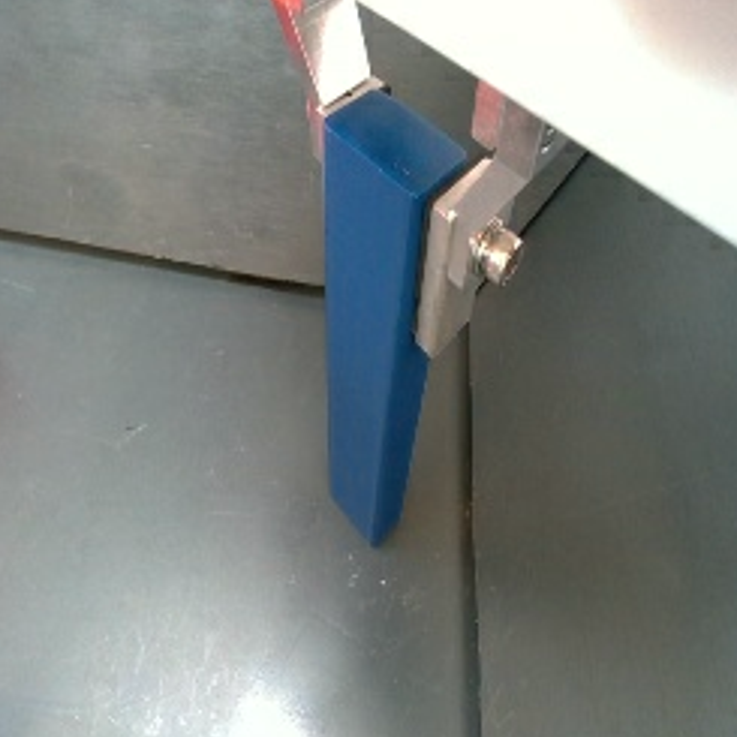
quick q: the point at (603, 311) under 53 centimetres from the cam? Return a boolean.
true
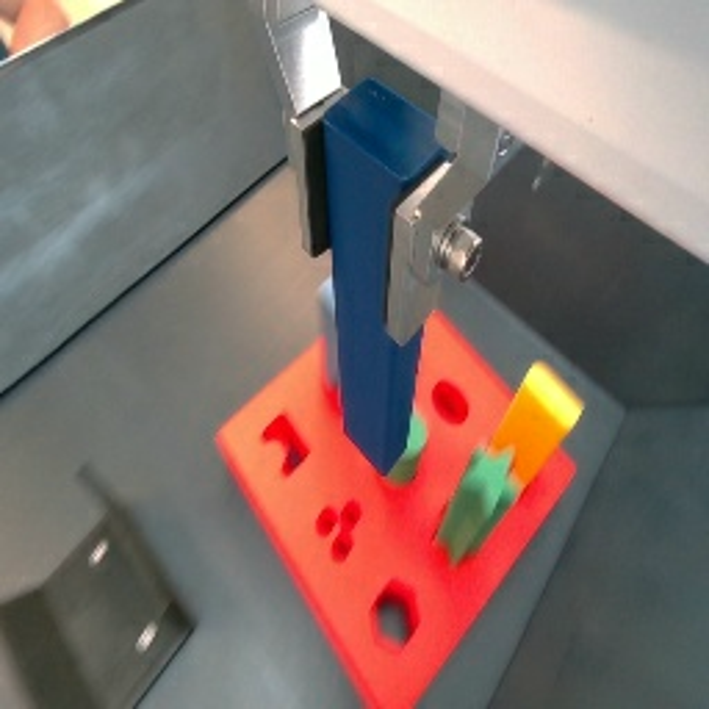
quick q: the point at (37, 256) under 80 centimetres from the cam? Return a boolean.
true
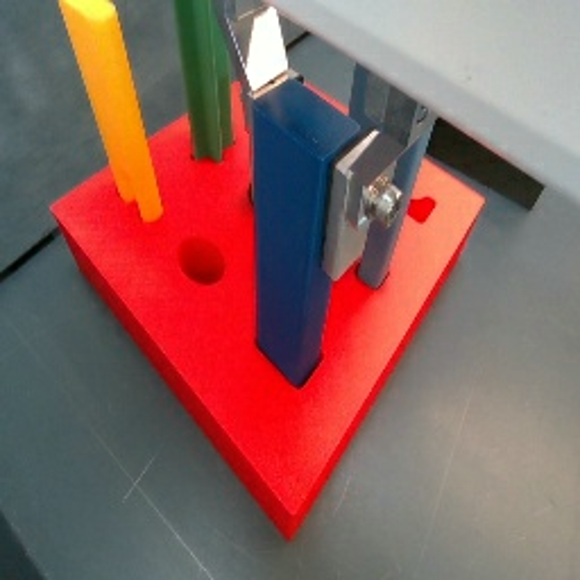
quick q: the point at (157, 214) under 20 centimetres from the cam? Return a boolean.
false
